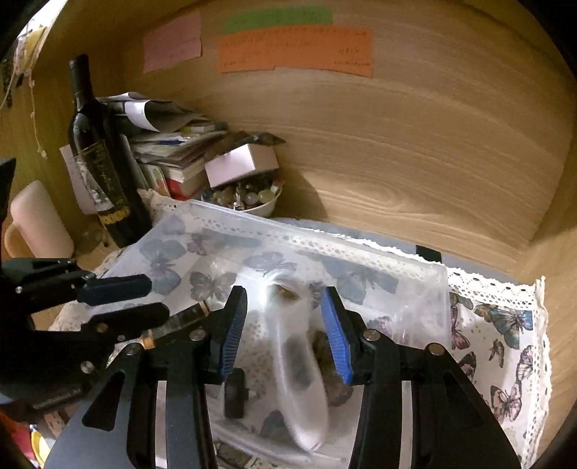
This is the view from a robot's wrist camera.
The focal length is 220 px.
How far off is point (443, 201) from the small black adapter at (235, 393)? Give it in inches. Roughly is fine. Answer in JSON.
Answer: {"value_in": 13}
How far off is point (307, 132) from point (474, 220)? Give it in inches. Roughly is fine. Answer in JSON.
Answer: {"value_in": 10}
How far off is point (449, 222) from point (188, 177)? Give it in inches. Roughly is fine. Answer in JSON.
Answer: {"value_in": 14}
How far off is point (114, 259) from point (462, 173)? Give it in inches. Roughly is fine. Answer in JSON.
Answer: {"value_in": 19}
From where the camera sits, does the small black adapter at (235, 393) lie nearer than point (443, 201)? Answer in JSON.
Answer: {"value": true}
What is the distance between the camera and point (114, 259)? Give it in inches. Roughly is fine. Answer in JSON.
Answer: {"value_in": 10}
